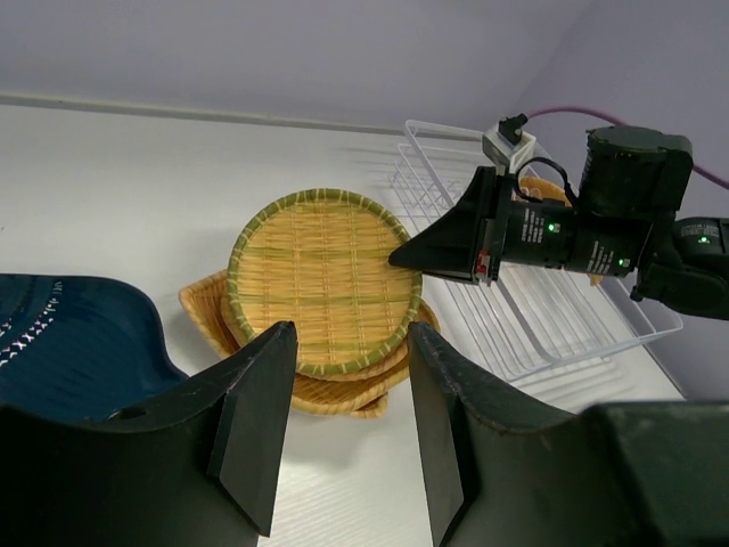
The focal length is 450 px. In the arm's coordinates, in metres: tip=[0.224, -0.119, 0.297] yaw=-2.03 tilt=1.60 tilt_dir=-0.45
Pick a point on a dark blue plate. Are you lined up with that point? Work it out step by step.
Dark blue plate: at (82, 341)
Going straight down, the gripper lands at: (220, 521)
Gap right in the image ≈ -0.143 m
Gap up in the image ≈ 0.119 m
Image right, in the arm's axes = (cos(yaw), sin(yaw)) = (cos(-2.03), sin(-2.03)) = (-0.443, -0.896)
Image up, in the arm's axes = (-sin(yaw), cos(yaw)) = (0.896, -0.443)
Move = gap right × image right + gap up × image up = -0.143 × (-0.443, -0.896) + 0.119 × (0.896, -0.443) = (0.170, 0.075) m
Target = tip + move = (0.224, -0.119) + (0.170, 0.075) = (0.394, -0.044) m
Length of the move = √(0.170² + 0.075²) = 0.186 m
Lined up (within 0.02 m)? 0.186 ≥ 0.02, so no
